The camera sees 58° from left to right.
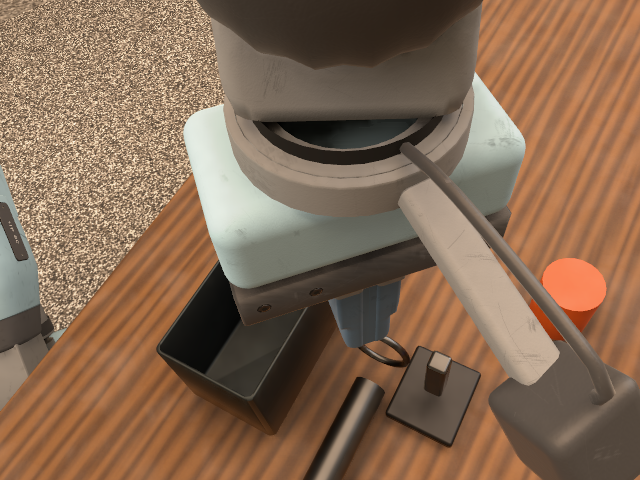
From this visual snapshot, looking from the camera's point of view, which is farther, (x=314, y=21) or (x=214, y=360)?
(x=214, y=360)

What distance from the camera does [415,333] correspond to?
53.7 cm

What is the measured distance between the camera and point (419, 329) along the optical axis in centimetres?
53.9

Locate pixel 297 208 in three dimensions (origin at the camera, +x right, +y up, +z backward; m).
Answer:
(-0.006, 0.008, -0.154)

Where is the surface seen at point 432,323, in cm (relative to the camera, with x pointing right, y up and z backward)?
(10.4, -7.7, -54.1)

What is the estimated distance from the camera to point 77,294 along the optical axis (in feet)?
4.762

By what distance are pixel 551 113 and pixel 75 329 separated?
56.3 cm

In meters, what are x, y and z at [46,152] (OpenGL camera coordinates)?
(-0.813, 0.260, -1.731)

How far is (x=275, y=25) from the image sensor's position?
0.351 feet

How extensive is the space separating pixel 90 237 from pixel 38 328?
75.6 cm

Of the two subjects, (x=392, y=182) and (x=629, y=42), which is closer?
(x=392, y=182)

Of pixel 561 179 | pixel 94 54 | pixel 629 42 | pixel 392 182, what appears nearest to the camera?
pixel 392 182

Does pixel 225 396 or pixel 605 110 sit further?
pixel 605 110

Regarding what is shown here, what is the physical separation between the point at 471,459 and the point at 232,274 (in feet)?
1.237

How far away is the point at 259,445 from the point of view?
49.7cm

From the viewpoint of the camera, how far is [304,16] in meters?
0.101

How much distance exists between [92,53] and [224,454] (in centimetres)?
181.0

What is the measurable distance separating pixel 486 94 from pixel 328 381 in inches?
15.24

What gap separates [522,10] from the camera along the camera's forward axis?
0.763 metres

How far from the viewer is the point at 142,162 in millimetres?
1669

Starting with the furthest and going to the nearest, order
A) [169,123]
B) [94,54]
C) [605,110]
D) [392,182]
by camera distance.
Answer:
[94,54]
[169,123]
[605,110]
[392,182]

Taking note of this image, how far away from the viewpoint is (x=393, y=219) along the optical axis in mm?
171

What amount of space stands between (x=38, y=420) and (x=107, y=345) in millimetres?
87
